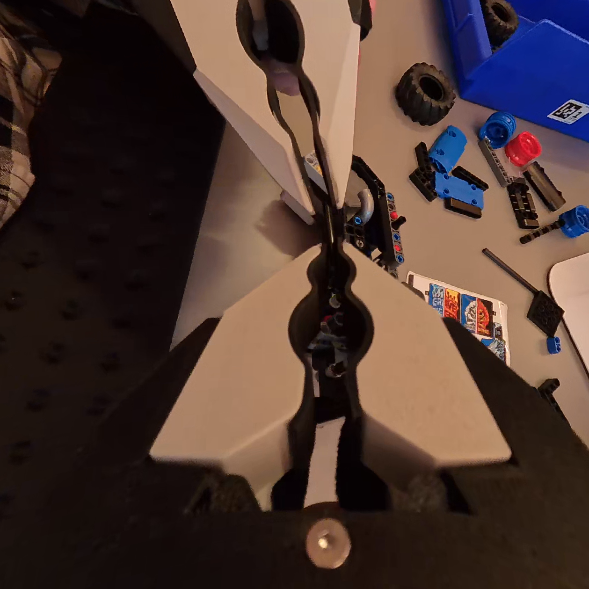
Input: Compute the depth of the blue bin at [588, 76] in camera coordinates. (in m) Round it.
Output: Approximately 0.34 meters.
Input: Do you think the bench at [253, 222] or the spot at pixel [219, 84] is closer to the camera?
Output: The spot at pixel [219, 84].
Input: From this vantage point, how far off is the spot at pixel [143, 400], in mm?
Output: Approximately 77 millimeters.
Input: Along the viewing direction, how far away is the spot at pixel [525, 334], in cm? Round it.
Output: Approximately 32 centimeters.
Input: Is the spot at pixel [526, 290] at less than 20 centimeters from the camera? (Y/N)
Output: N.
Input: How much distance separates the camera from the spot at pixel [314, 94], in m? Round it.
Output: Approximately 0.13 meters.
